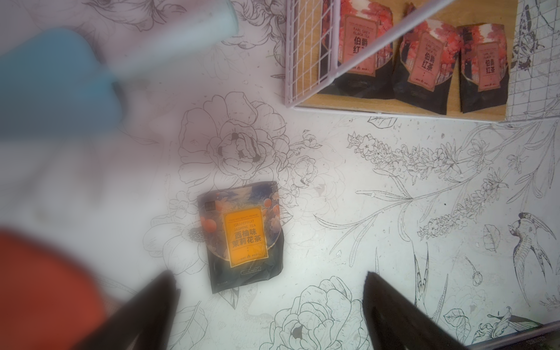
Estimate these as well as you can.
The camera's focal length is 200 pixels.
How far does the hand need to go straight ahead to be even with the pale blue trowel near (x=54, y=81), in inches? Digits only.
3.8
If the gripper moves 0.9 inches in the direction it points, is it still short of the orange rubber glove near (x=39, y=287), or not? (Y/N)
Y
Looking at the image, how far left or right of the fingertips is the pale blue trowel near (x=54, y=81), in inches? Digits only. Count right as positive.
-6.4
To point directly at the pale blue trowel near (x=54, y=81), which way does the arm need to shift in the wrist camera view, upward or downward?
up
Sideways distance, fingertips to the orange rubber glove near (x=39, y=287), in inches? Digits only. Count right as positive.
-7.2
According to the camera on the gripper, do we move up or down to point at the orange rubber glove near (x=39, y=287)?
down
